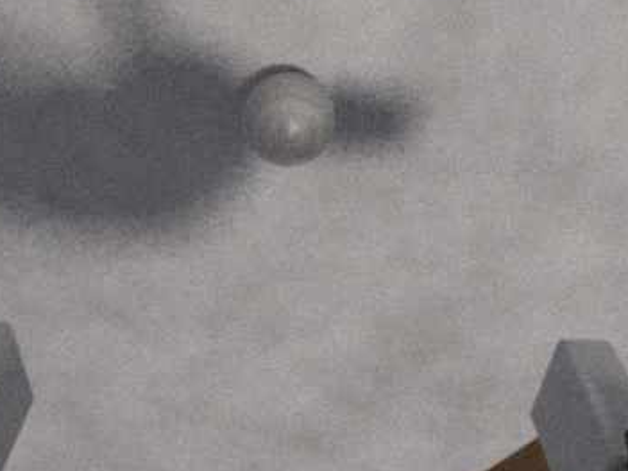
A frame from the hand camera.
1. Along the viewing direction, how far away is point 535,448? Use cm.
Estimated at 141.2 cm.
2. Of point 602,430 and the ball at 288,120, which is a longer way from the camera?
The farther one is the ball at 288,120.
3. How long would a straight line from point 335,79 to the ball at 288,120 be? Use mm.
Roughly 43 mm.
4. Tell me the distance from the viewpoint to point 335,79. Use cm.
The camera is 27.7 cm from point 335,79.
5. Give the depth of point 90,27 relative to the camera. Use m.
0.260 m.
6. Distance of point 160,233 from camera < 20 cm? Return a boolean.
false
